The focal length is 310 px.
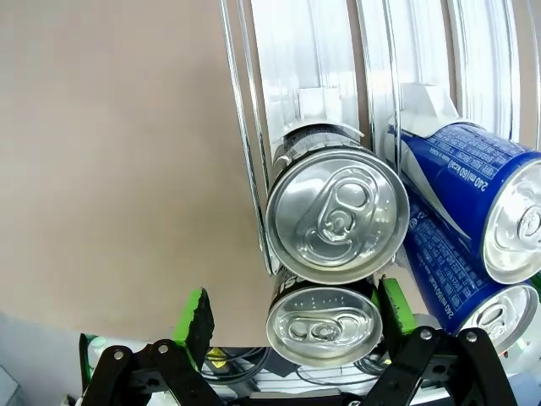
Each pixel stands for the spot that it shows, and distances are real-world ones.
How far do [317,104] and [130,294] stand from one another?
262 mm

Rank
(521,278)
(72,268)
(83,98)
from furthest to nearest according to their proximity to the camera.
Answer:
(72,268), (83,98), (521,278)

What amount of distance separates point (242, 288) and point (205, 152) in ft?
0.427

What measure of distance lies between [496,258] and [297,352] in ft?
0.319

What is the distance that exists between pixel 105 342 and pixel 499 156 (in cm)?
65.6

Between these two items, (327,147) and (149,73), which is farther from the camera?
(149,73)

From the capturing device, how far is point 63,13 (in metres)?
0.182

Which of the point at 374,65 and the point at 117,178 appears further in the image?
the point at 117,178

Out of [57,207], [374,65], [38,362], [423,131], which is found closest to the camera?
[423,131]

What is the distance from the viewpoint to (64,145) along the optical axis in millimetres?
232

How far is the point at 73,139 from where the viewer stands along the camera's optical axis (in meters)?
0.229

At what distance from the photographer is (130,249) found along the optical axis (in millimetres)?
270

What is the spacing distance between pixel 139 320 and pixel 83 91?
246mm

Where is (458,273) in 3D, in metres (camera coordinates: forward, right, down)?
(0.120, 0.087, 0.031)

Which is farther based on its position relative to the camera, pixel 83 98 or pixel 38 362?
pixel 38 362

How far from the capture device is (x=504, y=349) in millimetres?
111

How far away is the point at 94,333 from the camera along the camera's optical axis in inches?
13.04

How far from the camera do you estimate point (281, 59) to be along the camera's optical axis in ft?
0.628

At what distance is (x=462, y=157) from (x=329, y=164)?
0.202 ft

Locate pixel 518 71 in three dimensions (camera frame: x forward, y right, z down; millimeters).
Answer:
(174, 206, -112)

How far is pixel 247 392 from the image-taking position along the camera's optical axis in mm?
520

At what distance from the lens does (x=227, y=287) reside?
27.9 centimetres

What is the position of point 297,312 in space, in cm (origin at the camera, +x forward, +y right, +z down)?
(12.7, 1.2, 4.6)
